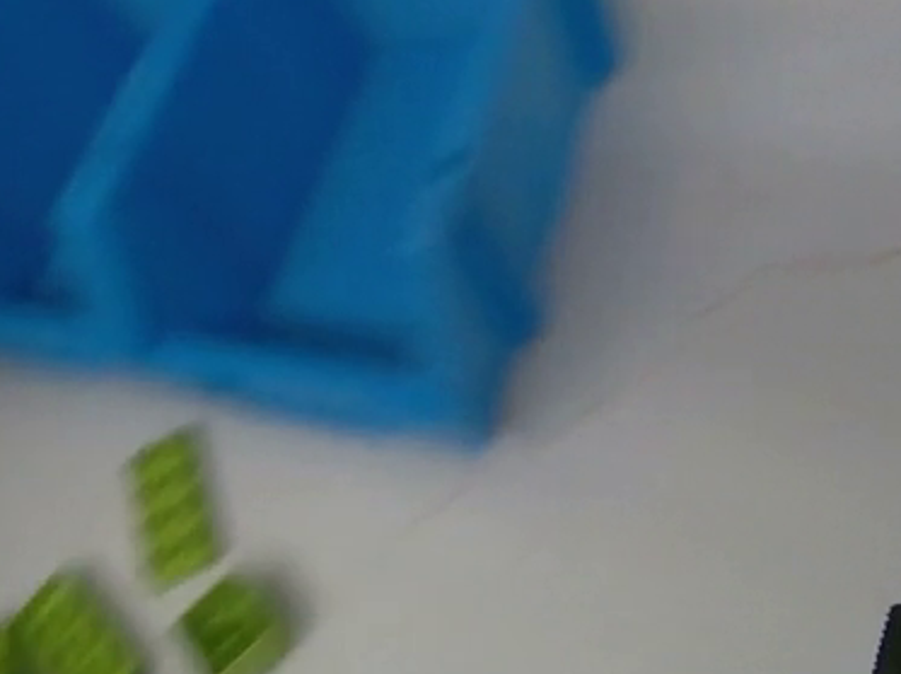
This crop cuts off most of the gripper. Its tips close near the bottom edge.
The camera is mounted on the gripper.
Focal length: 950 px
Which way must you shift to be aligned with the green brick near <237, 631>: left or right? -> left
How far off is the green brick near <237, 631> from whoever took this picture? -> about 35.0 centimeters
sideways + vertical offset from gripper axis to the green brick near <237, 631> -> 6.4 centimeters left, 19.3 centimeters down
